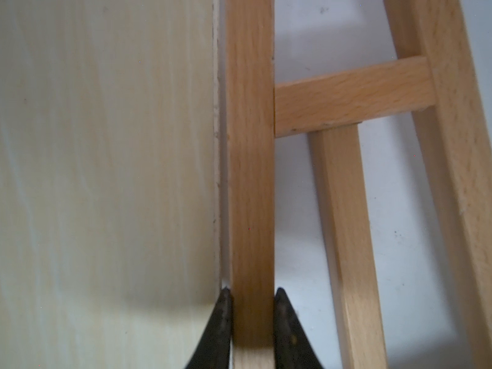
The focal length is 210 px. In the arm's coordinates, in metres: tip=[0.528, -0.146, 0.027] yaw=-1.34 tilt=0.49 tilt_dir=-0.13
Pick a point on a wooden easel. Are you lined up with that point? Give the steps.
Wooden easel: pixel (428, 85)
Going straight down, the gripper lands at: (251, 297)
Offset right in the picture: about 0.072 m
Offset up in the picture: about 0.088 m
Picture right, in the arm's axes = (cos(yaw), sin(yaw)) = (cos(-1.34), sin(-1.34)) = (0.229, -0.973)
Picture up, in the arm's axes = (-sin(yaw), cos(yaw)) = (0.973, 0.229)
Move = offset right * picture right + offset up * picture up = 0.072 * (0.229, -0.973) + 0.088 * (0.973, 0.229) = (0.102, -0.050) m
Goal = tip + move = (0.528, -0.146) + (0.102, -0.050) = (0.630, -0.196) m
Length of the move = sqrt(0.102^2 + (-0.050)^2) = 0.114 m
Lined up (within 0.02 m)? 0.114 >= 0.02, so no
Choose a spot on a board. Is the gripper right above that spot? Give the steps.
Board: pixel (87, 96)
Going straight down, the gripper lands at: (251, 297)
Offset right in the picture: about -0.070 m
Offset up in the picture: about 0.085 m
Picture right, in the arm's axes = (cos(yaw), sin(yaw)) = (cos(-1.34), sin(-1.34)) = (0.229, -0.973)
Picture up, in the arm's axes = (-sin(yaw), cos(yaw)) = (0.973, 0.229)
Move = offset right * picture right + offset up * picture up = -0.070 * (0.229, -0.973) + 0.085 * (0.973, 0.229) = (0.067, 0.088) m
Goal = tip + move = (0.528, -0.146) + (0.067, 0.088) = (0.595, -0.058) m
Length of the move = sqrt(0.067^2 + 0.088^2) = 0.111 m
Lined up (within 0.02 m)? 0.111 >= 0.02, so no
